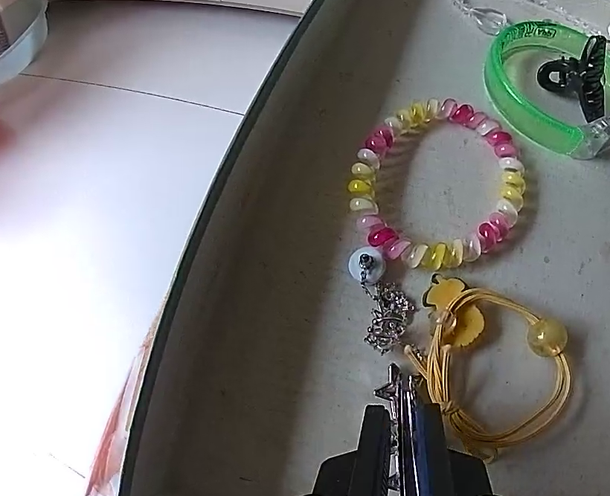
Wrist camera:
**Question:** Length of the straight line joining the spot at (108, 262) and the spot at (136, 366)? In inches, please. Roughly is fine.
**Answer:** Best guess: 29 inches.

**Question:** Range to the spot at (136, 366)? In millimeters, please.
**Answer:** Depth: 168 millimeters.

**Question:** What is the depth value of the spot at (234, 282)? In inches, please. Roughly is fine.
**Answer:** Maybe 6 inches.

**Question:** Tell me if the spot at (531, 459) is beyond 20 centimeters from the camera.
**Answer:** No

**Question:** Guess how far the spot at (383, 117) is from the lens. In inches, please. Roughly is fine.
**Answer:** Its depth is about 7 inches.

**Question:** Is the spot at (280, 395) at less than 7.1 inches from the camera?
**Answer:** Yes

